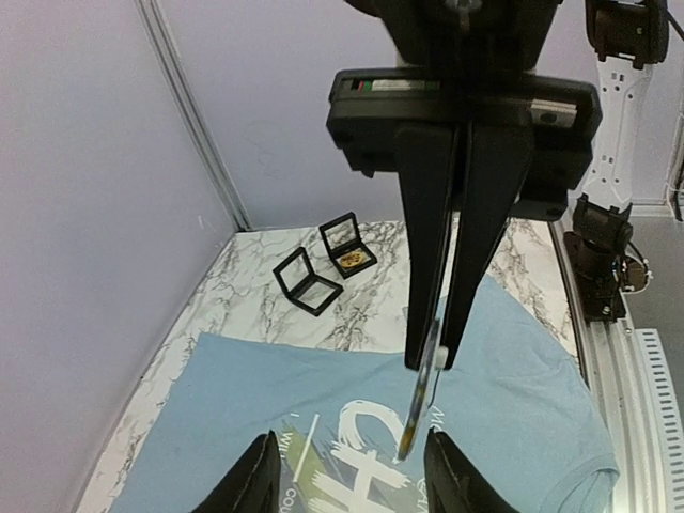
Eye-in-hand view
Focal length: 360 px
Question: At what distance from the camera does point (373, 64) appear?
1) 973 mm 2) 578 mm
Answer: 2

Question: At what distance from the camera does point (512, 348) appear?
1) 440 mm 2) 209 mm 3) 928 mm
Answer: 1

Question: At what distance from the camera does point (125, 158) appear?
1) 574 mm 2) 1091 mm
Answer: 1

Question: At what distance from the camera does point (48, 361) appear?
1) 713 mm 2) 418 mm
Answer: 2

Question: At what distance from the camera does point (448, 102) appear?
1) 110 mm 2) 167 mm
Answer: 1

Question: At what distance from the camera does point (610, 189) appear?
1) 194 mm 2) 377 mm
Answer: 2

